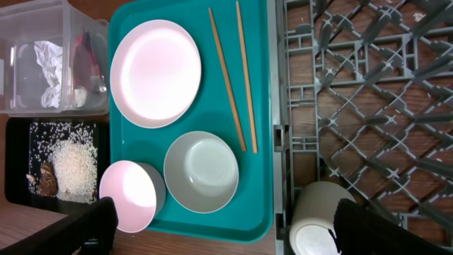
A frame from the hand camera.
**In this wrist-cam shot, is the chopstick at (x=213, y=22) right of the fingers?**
no

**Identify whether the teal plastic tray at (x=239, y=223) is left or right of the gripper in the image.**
right

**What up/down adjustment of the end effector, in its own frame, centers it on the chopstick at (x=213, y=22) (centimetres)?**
7.1 up

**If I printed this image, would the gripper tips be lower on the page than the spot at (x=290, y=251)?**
no

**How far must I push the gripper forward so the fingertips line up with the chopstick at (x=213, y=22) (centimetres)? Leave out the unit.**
33.6

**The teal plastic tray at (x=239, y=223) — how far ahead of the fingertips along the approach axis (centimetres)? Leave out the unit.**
19.4

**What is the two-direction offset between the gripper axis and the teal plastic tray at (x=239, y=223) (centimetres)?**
2.2 to the right, 21.7 down

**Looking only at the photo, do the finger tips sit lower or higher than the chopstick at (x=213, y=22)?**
lower

